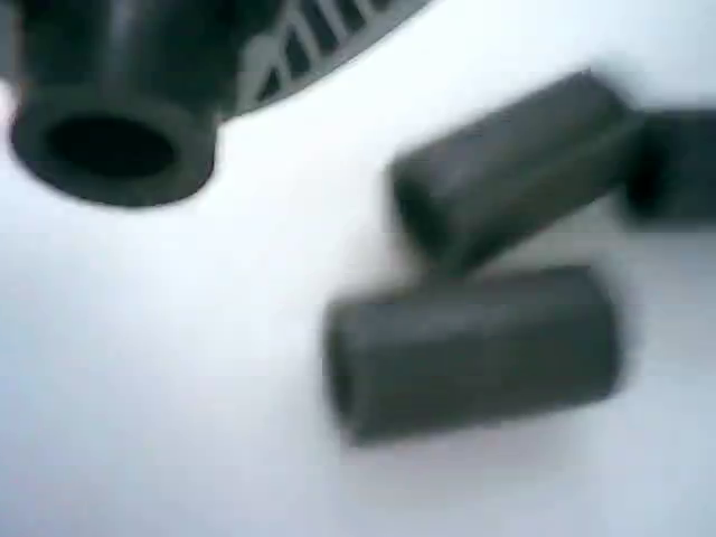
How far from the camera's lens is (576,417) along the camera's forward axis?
0.209 meters

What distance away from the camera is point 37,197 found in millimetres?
161

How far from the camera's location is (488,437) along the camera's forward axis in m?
0.212

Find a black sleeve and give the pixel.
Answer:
(113, 139)
